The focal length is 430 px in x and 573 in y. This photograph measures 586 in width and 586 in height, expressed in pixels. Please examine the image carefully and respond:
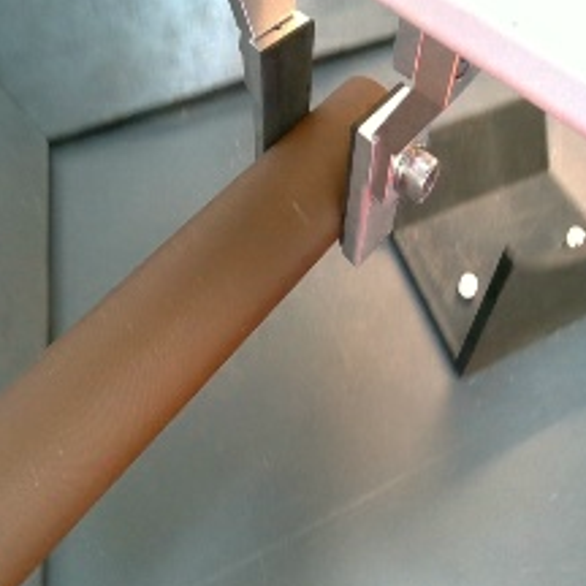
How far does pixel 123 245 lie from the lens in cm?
27.2

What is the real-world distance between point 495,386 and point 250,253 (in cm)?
15.4

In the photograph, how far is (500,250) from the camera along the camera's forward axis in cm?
25.3

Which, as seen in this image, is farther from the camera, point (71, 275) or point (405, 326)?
point (71, 275)

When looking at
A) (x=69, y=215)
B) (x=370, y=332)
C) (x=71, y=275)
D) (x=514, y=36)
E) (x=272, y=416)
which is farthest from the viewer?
(x=69, y=215)

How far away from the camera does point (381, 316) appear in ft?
0.799

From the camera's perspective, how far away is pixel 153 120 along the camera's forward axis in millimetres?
327

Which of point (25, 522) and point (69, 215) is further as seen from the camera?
point (69, 215)

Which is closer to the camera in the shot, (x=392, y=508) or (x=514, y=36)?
(x=514, y=36)

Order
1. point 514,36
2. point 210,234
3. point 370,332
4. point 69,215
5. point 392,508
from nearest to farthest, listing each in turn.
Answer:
point 514,36, point 210,234, point 392,508, point 370,332, point 69,215

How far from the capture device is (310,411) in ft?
0.721

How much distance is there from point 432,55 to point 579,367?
0.181 meters

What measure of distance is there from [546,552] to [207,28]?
12.89 inches

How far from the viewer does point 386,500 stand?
0.199 m

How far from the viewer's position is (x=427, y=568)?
0.186 m

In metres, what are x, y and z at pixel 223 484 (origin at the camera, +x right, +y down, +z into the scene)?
(-0.033, 0.069, 0.204)

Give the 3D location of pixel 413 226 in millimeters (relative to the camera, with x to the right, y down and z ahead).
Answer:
(75, -31, 263)

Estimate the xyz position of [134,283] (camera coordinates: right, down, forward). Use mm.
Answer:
(-49, -2, 131)

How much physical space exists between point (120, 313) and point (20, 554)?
2.07 inches

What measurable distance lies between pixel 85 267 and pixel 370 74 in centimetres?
24.4

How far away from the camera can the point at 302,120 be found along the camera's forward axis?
0.164 metres

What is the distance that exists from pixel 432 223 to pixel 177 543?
0.195 meters

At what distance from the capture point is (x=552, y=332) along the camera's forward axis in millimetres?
235
